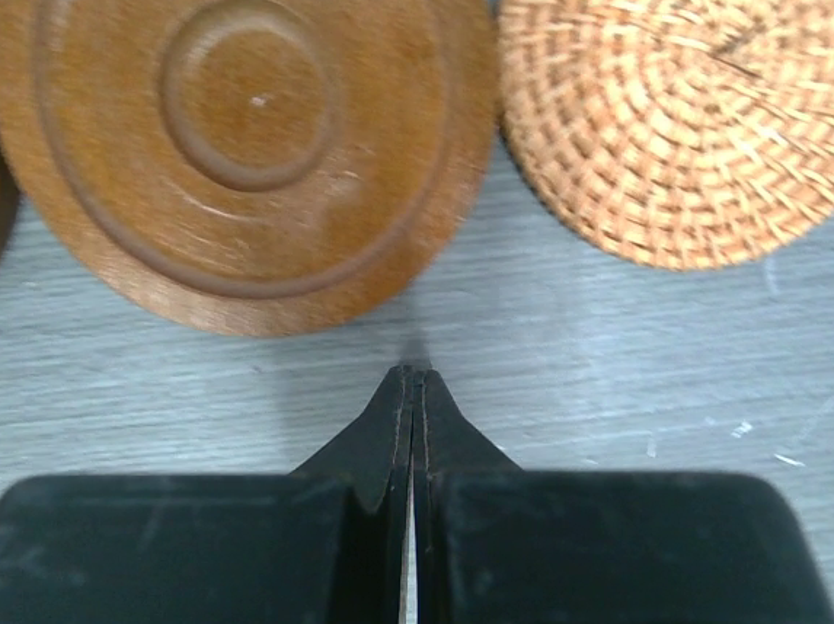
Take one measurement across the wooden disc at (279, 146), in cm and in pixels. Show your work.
Actual size ≈ 10.7 cm
Endpoints: (3, 146), (489, 146)
Apparent size = 489 − 3 = 486 px
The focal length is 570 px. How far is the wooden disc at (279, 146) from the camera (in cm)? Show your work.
Distance from the camera = focal length × actual size / apparent size = 570 × 10.7 / 486 = 12.5 cm
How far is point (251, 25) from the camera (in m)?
0.121
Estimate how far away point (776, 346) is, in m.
0.151
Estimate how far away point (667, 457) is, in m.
0.159
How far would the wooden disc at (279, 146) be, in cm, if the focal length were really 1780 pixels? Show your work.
Distance from the camera = focal length × actual size / apparent size = 1780 × 10.7 / 486 = 39.2 cm
